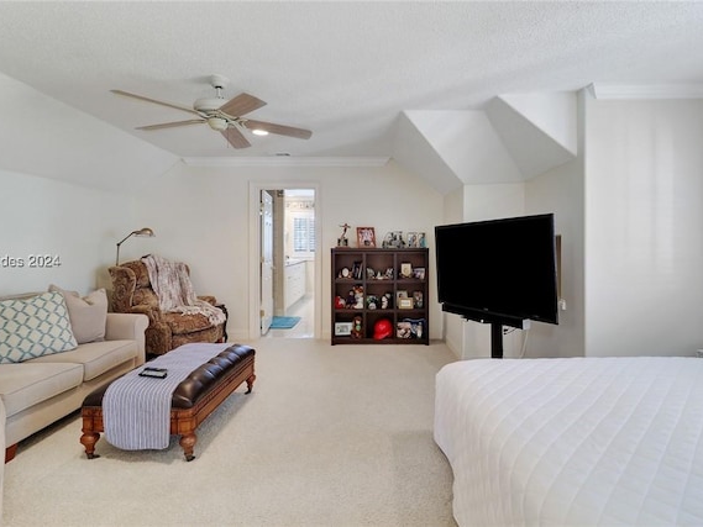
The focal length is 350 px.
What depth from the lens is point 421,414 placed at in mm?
2599

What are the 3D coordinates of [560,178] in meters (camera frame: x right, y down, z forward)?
(1.79, -0.73, 2.93)

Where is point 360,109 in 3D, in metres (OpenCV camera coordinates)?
(0.08, -1.36, 3.06)

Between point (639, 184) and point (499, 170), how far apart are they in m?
1.21

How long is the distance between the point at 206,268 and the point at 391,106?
3298mm

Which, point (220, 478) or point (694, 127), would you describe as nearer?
point (220, 478)

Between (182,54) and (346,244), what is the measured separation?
2.93m

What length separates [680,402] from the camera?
57.3 inches

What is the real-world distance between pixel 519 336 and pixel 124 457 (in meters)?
3.45

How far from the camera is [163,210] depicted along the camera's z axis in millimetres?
4861

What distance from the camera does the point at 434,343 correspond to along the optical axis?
4533 millimetres

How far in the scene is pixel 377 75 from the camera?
2446 mm

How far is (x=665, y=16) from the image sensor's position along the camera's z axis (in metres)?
1.79

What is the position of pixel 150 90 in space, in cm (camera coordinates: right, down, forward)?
(-151, -130, 265)

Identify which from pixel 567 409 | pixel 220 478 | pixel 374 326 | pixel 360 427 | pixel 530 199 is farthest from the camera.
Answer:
pixel 374 326

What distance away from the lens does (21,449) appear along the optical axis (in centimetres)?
219

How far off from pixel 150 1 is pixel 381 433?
276 centimetres

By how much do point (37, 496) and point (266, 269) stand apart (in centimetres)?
361

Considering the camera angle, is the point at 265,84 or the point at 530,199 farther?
the point at 530,199

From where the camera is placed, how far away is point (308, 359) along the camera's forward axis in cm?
396

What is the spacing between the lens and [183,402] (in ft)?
6.72

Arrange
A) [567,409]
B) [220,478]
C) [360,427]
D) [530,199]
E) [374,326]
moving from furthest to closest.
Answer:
[374,326] > [530,199] > [360,427] > [220,478] > [567,409]

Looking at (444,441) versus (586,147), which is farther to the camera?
(586,147)
